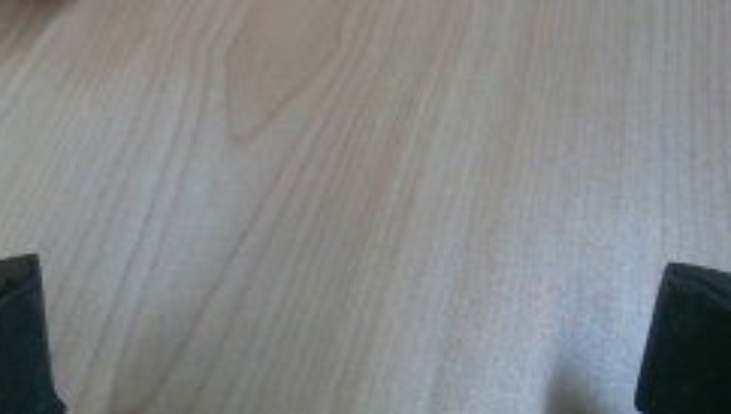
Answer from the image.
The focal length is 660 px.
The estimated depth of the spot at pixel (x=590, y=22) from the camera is 0.16 m.
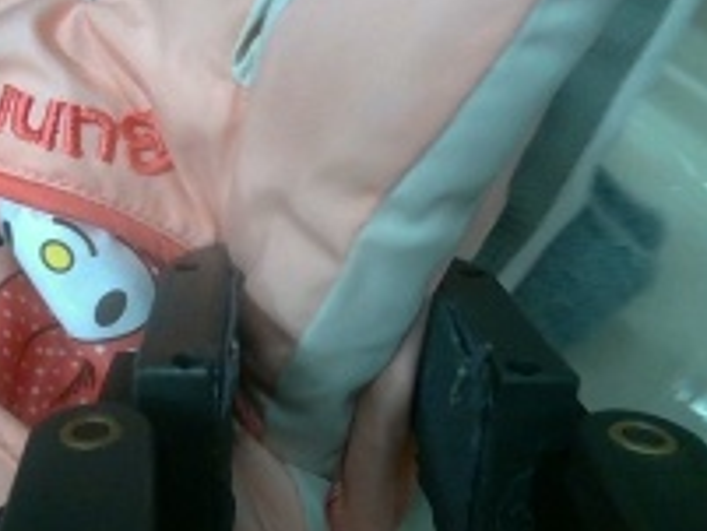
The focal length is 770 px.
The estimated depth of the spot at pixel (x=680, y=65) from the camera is 0.20 m.
